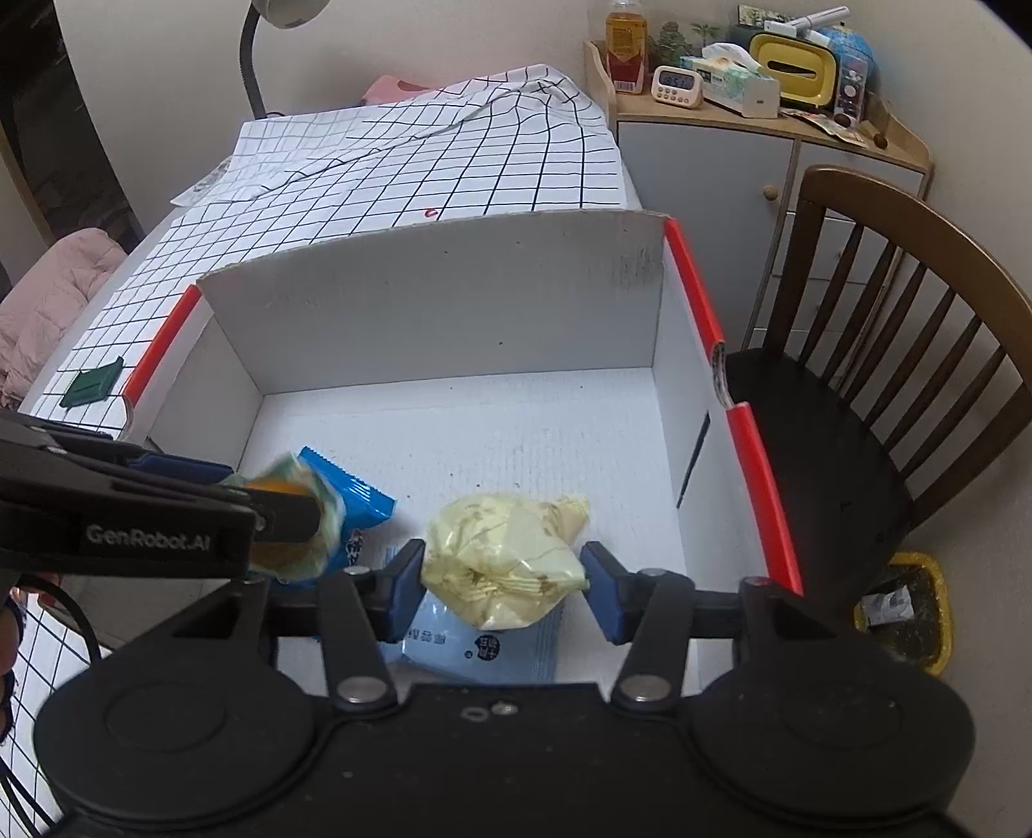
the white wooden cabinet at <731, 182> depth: 0.614 m
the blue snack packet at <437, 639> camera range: 0.192 m
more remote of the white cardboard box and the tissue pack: the tissue pack
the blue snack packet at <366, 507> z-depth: 0.222 m
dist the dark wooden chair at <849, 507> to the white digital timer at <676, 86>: 0.663 m
